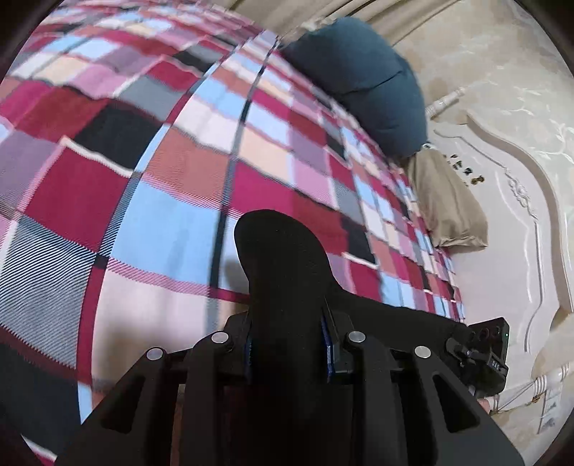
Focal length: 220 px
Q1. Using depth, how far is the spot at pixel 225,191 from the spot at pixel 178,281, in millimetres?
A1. around 79 mm

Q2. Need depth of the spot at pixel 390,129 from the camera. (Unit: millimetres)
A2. around 544 mm

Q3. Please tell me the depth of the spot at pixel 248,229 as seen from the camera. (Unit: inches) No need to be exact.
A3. around 5 in

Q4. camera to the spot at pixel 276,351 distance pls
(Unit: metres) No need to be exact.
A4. around 0.08 m

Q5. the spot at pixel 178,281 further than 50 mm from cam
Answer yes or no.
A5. yes

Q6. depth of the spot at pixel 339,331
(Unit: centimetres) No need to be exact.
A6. around 8 cm

